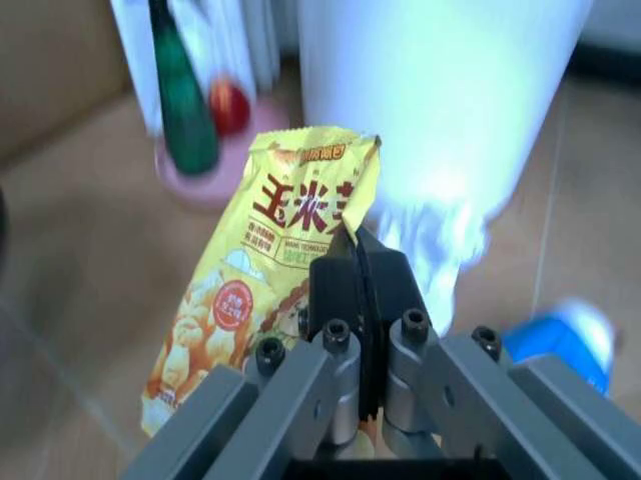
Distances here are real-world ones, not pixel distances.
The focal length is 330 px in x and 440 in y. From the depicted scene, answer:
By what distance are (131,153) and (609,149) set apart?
2.644ft

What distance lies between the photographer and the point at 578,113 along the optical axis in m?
0.578

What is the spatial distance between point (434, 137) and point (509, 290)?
169mm

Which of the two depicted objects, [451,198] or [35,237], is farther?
[35,237]

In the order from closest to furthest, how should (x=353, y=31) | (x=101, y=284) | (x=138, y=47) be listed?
(x=353, y=31) → (x=101, y=284) → (x=138, y=47)

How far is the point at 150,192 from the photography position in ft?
1.663

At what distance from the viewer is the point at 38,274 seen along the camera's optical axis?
42.5cm

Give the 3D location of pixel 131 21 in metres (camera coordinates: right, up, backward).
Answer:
(-0.288, 0.256, -0.493)

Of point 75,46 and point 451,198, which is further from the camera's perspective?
point 75,46

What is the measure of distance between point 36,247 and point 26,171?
17.9 cm

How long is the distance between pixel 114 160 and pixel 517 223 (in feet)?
2.125

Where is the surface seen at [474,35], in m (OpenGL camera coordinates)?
(0.138, 0.137, -0.281)

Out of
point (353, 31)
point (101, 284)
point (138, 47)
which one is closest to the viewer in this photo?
point (353, 31)

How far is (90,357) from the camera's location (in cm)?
35.4

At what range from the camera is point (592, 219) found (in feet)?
1.429

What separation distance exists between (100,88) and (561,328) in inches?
30.94

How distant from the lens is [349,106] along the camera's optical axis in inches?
14.71

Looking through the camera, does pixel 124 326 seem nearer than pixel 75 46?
Yes

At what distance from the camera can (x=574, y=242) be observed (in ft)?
1.362

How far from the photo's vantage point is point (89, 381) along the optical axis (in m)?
0.339

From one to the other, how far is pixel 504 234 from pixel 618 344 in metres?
0.144

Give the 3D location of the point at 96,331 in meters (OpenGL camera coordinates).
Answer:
(-0.259, -0.079, -0.373)

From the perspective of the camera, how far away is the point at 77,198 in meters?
0.508
